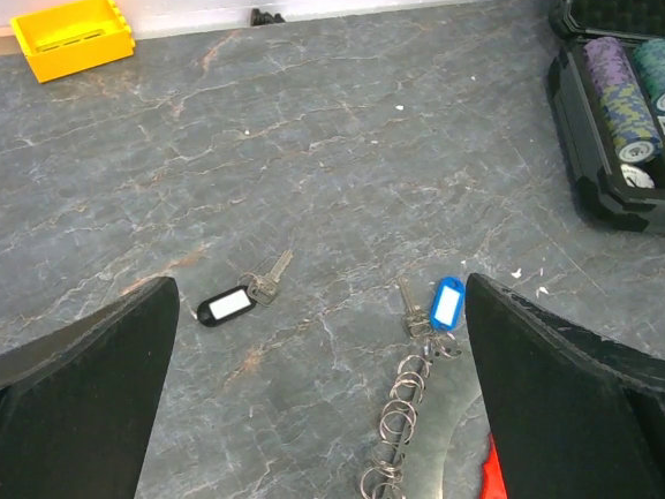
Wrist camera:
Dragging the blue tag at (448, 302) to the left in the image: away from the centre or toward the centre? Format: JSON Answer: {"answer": "toward the centre"}
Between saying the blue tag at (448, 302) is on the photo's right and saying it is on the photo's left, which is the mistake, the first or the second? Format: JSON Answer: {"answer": "the second"}
